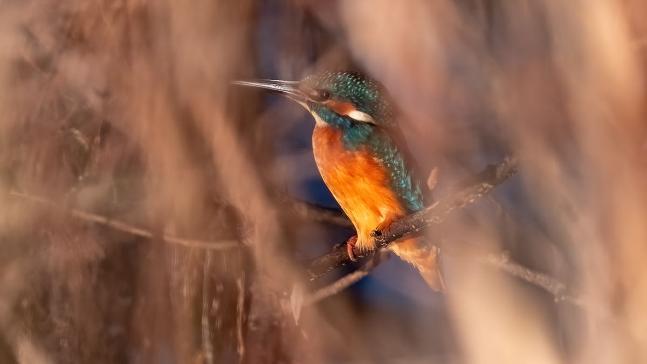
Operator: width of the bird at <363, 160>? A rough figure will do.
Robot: roughly 5 centimetres
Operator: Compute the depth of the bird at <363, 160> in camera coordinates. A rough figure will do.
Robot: roughly 42 centimetres
